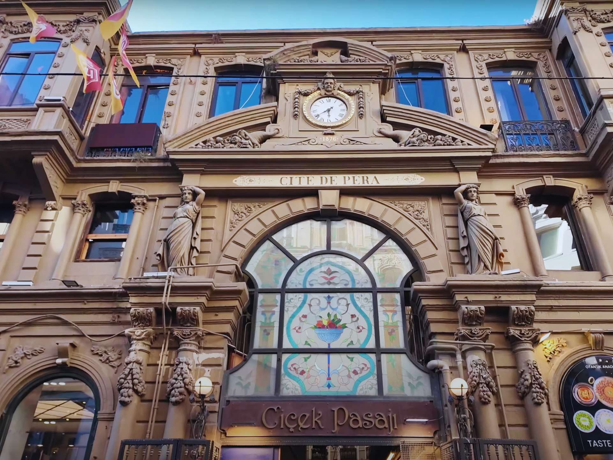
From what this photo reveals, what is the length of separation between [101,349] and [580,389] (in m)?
10.4

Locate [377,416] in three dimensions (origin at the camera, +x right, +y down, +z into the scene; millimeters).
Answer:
(1432, 3749, 9868)

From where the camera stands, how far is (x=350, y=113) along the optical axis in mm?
14087

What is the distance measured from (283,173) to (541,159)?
6.91 m

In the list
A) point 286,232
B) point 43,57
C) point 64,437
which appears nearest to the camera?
point 64,437

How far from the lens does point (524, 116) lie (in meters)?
14.9

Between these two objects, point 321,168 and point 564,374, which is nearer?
point 564,374

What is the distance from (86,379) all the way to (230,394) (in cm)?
335

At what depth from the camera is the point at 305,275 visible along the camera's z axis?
12.0 metres

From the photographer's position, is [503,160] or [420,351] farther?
[503,160]

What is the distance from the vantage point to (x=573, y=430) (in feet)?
32.1

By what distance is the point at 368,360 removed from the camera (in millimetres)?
10774

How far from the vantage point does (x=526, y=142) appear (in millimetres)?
13903

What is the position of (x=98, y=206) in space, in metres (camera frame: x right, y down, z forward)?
(-5.86, -0.67, 13.78)

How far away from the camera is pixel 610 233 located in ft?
39.5

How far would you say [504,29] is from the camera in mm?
16739

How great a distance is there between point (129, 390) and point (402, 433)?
5.55 m

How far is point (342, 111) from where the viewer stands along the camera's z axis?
14.2 m

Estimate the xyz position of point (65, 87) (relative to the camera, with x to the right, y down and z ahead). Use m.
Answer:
(-6.83, -4.05, 13.90)

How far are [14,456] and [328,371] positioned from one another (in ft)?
22.5

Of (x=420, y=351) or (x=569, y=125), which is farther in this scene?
(x=569, y=125)

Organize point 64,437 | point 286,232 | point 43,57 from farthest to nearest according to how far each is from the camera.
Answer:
1. point 43,57
2. point 286,232
3. point 64,437

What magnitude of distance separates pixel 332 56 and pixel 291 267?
7.21 metres
